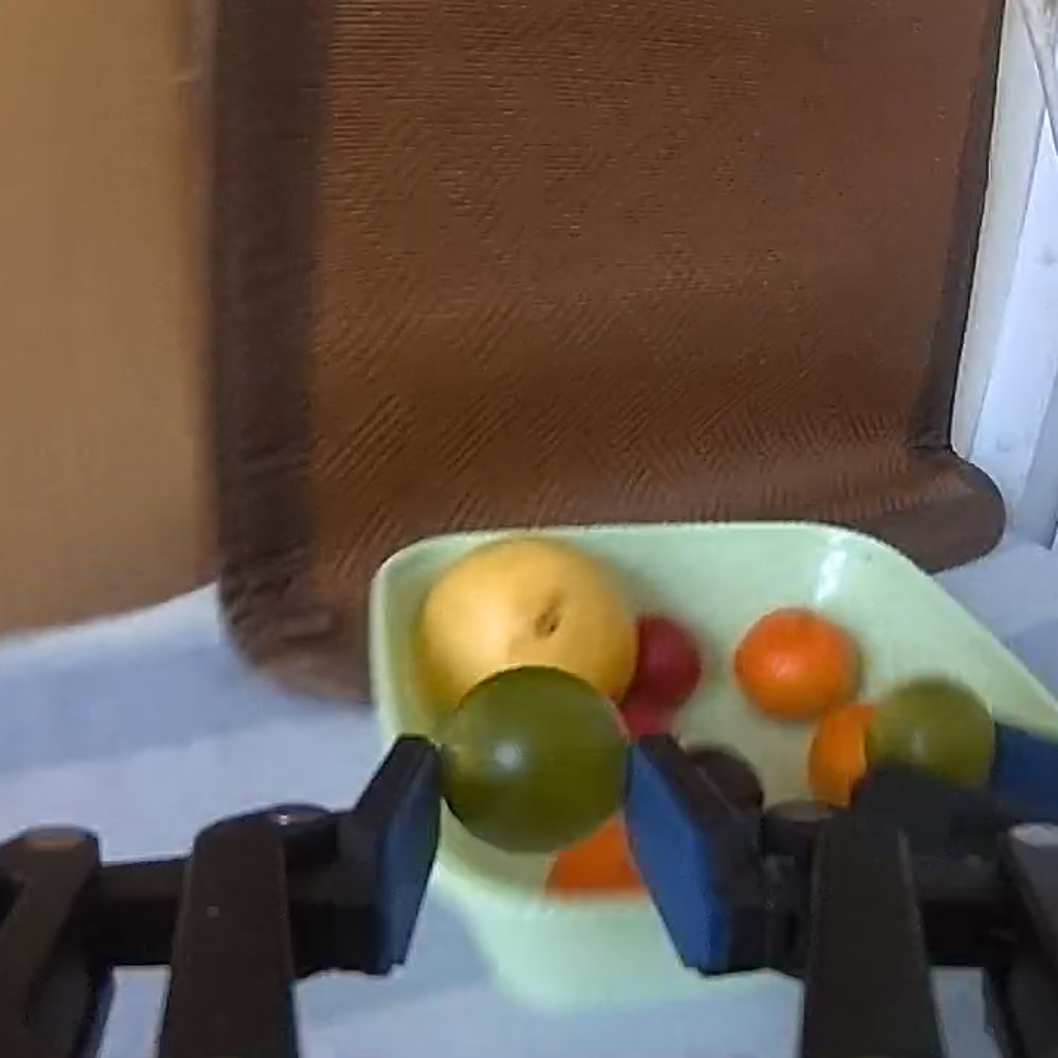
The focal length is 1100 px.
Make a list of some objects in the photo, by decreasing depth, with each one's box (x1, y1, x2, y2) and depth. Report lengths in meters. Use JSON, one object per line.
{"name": "dark red fruit", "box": [627, 614, 702, 711], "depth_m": 0.341}
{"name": "orange fruit", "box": [733, 608, 861, 721], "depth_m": 0.334}
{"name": "yellow round fruit", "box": [417, 536, 636, 705], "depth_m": 0.303}

